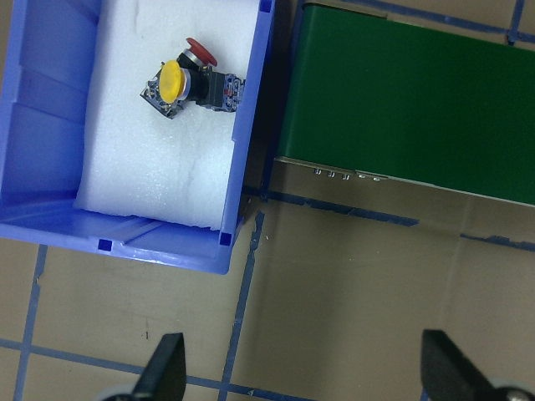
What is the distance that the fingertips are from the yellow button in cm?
29 cm
